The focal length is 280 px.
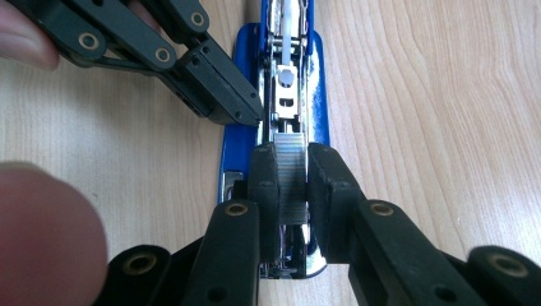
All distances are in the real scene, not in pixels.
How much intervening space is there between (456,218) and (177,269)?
158mm

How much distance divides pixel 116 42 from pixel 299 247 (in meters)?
0.094

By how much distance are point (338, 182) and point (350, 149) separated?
89 millimetres

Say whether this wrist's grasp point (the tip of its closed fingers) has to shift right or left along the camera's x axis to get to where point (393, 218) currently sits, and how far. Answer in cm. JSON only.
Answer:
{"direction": "right", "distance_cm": 2.0}

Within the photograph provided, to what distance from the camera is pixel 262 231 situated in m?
0.073

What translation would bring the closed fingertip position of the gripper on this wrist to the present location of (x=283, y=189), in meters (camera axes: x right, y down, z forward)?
(-0.004, 0.006, -0.018)

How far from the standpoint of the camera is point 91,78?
0.483 ft

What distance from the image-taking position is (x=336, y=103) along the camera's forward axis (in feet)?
0.528

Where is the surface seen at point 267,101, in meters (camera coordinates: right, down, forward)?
(-0.001, -0.023, 0.126)

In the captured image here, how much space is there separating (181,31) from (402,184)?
0.446 feet

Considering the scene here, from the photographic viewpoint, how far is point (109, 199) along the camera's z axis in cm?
13.6

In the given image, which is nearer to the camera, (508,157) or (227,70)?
(227,70)

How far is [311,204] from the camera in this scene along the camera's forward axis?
8.8 cm

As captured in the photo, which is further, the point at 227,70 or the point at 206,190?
the point at 206,190

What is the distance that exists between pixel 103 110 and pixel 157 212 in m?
0.061

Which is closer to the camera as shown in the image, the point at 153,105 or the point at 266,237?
the point at 266,237

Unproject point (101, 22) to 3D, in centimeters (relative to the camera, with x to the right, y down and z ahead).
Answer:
(-5.2, -4.0, 8.5)

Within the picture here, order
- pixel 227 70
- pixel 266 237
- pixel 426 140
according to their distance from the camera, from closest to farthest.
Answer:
pixel 266 237, pixel 227 70, pixel 426 140

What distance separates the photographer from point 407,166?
158mm

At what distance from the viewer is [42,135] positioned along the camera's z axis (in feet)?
0.454

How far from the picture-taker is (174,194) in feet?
0.460

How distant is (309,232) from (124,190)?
95 mm

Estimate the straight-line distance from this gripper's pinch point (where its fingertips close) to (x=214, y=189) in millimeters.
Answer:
50

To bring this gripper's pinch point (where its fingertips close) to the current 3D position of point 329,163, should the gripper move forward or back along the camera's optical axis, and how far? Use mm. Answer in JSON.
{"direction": "back", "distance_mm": 32}

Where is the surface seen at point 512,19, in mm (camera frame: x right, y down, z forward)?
(166, -91, 190)

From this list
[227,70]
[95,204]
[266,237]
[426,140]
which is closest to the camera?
[266,237]

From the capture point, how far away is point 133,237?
0.134 m
